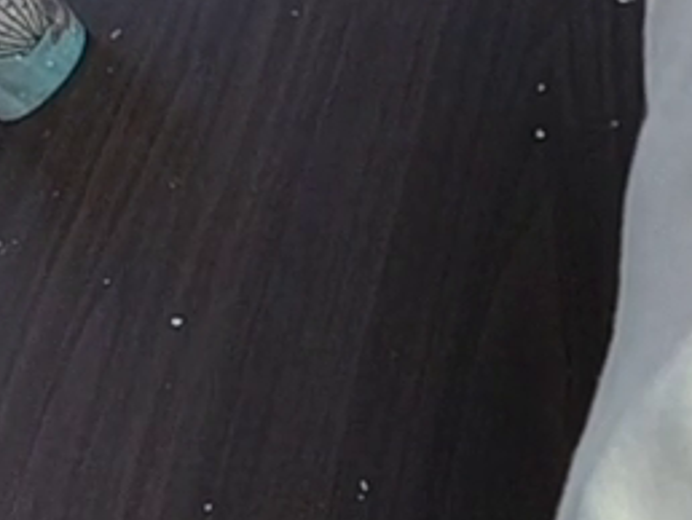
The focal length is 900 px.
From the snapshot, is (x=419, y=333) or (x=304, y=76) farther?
(x=304, y=76)

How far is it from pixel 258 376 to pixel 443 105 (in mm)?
119

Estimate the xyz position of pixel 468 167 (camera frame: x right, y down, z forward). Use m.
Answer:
(0.042, -0.032, 0.308)

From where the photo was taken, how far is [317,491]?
270mm

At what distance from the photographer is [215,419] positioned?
306mm

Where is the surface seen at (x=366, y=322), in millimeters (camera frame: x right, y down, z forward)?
(7, 20, 294)

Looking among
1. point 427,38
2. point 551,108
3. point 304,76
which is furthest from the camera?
point 304,76

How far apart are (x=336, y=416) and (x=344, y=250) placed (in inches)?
2.48

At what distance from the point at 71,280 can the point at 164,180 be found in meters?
0.061

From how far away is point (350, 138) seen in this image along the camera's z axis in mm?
346

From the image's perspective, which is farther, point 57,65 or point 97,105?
point 57,65

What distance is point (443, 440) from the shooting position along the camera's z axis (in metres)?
0.257

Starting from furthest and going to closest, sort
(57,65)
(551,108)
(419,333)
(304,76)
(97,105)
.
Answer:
(57,65)
(97,105)
(304,76)
(551,108)
(419,333)

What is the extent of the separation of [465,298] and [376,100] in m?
0.106

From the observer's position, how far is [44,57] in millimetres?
483

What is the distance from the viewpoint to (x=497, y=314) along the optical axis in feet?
0.884

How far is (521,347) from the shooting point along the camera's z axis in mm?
260

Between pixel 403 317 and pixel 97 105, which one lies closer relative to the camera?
pixel 403 317

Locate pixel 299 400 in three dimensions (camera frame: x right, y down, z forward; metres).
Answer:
(-0.016, 0.045, 0.292)

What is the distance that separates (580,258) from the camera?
0.870 ft

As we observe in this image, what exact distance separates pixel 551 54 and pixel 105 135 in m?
0.230

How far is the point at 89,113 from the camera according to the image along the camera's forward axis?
0.460 m

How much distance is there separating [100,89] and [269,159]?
0.154m
